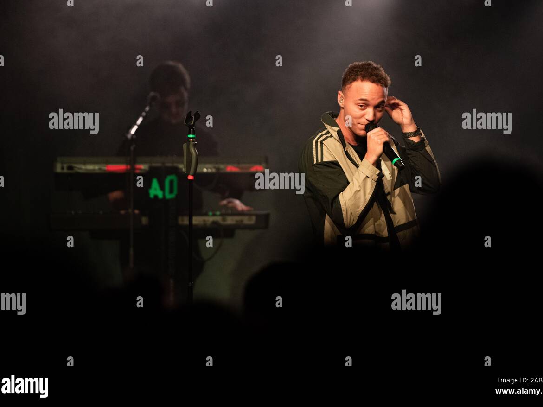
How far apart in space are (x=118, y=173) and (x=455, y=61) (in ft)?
7.46

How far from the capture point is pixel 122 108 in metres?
6.99

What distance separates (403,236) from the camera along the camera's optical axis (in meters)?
6.83

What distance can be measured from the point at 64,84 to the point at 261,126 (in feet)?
4.21

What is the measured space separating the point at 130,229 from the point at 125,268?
323mm

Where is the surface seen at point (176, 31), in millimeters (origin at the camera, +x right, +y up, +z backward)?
(-608, 1100, -7009)

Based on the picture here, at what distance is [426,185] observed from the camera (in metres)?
6.94

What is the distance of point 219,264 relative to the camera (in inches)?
275

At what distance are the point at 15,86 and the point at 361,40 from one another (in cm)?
224

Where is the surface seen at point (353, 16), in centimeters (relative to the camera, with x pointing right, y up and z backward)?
(53, 121, -708)

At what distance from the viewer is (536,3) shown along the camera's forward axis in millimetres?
7116

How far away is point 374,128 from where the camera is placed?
660cm

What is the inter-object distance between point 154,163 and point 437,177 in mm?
1778

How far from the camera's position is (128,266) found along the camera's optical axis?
6.94 meters

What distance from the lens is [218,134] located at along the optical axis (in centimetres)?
700

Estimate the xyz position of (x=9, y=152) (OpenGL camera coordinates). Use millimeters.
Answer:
(-1664, 326, -6973)

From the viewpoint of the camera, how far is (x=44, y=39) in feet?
23.0

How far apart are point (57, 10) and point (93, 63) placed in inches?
16.3
